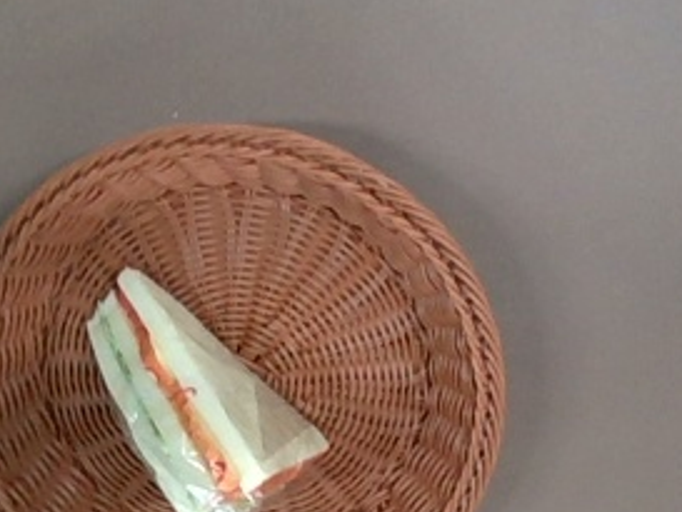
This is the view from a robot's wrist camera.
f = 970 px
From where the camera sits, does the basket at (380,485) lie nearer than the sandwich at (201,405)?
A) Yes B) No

B

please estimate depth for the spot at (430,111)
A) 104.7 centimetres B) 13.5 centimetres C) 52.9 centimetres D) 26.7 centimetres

C

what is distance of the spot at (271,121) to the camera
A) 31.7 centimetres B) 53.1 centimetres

B

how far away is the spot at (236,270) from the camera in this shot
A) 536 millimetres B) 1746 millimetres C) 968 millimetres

A

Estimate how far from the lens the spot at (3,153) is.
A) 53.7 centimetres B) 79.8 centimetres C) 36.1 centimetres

A

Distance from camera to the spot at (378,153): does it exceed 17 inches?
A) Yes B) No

A

